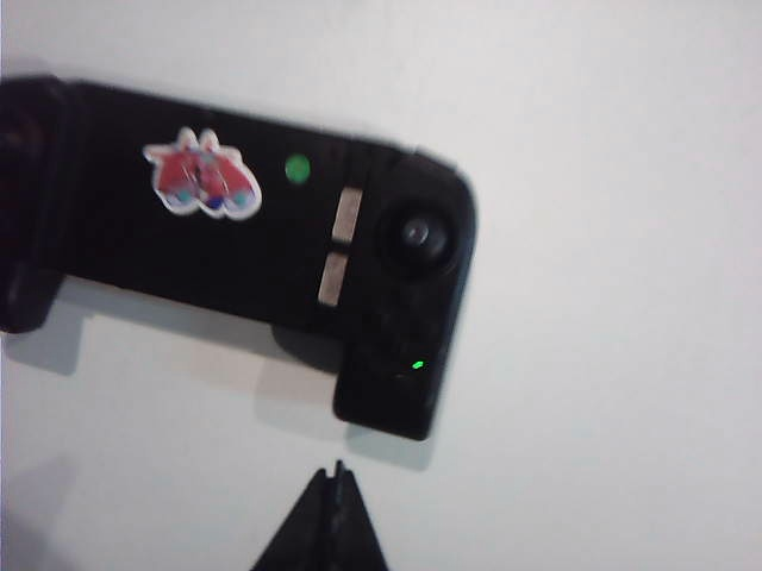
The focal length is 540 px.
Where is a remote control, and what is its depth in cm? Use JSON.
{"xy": [238, 249], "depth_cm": 20.9}
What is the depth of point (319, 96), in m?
0.227
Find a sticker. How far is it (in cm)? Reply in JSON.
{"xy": [200, 174], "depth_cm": 20.9}
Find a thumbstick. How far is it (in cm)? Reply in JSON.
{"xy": [418, 233], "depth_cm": 18.8}
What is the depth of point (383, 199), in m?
0.191
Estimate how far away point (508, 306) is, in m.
0.228
